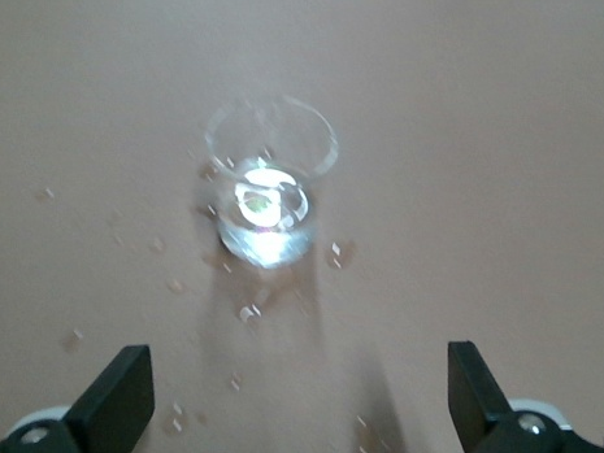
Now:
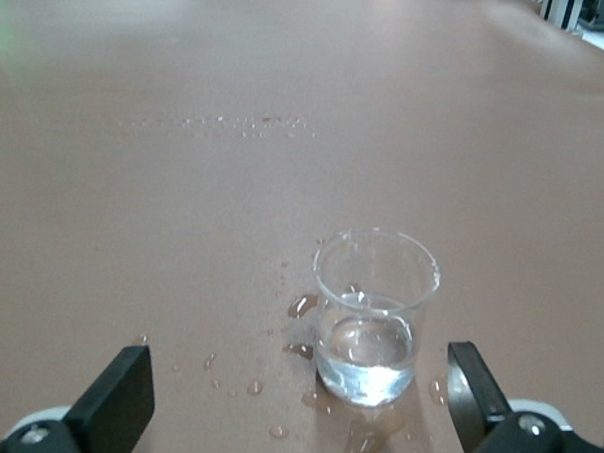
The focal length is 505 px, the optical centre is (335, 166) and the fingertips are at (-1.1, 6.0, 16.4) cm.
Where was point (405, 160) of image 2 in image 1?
[347, 19]
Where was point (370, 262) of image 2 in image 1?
[271, 130]
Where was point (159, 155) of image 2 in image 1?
out of view
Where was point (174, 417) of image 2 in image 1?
[76, 267]
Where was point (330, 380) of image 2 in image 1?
[229, 242]
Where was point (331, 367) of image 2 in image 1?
[230, 231]
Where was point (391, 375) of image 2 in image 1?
[287, 240]
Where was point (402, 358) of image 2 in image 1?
[297, 224]
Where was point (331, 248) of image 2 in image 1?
[231, 114]
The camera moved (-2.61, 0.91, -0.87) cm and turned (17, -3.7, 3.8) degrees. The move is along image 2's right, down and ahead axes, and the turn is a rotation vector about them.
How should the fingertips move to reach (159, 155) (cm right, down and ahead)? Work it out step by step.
Same point in image 1: out of view, so can't triangulate
Depth by eye ≈ 38.2 cm
Right of the camera = (x − centre x) × depth / focal length = (159 − 335) × 38.2 / 505 = -13.3 cm
Down from the camera = (y − centre y) × depth / focal length = (155 − 166) × 38.2 / 505 = -0.8 cm
From the fingertips = (right, down, depth) − fingertips = (-13.3, -0.8, 38.2) − (-1.1, 6.0, 16.4) = (-12.2, -6.8, 21.8) cm
If I closed now, would that point be between the fingertips? no
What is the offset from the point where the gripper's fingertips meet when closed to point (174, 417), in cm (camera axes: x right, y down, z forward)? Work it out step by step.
Same point in image 1: (76, 267)
Lens distortion: small
Without the rotation = (76, 267) rotated by (-17, 3.7, -3.8) degrees = (102, 450)
Parallax in x = 102 − 174 = -72 px
Pixels from centre = 102 − 335 = -233 px
Depth = (focal length × move right − pixels from centre × move ahead) / parallax = (505 × (-2.61) − (-233) × (-0.87)) / (-72) = (-1318.05 − 202.71) / (-72) = -1520.76 / (-72) = 21.1 cm
Right of the camera = (x − centre x) × depth / focal length = (174 − 335) × 21.1 / 505 = -6.7 cm
Down from the camera = (y − centre y) × depth / focal length = (417 − 166) × 21.1 / 505 = 10.5 cm
From the fingertips = (right, down, depth) − fingertips = (-6.7, 10.5, 21.1) − (-1.1, 6.0, 16.4) = (-5.6, 4.5, 4.7) cm
If I closed now, would that point be between the fingertips? no
